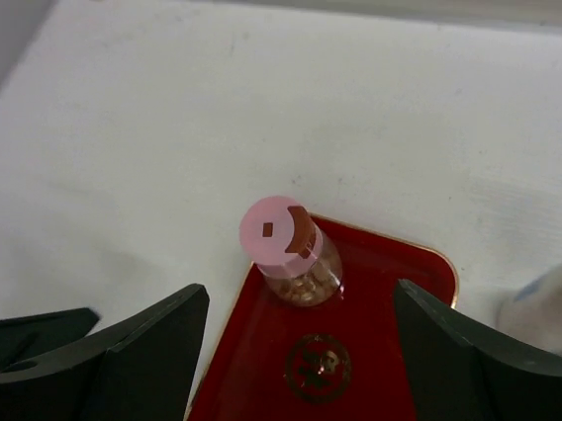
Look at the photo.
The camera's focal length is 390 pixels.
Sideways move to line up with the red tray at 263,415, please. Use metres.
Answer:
0.034 m left
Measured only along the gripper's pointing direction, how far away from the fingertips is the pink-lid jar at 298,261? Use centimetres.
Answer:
6.2 cm
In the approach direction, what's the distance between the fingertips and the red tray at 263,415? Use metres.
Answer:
0.011 m
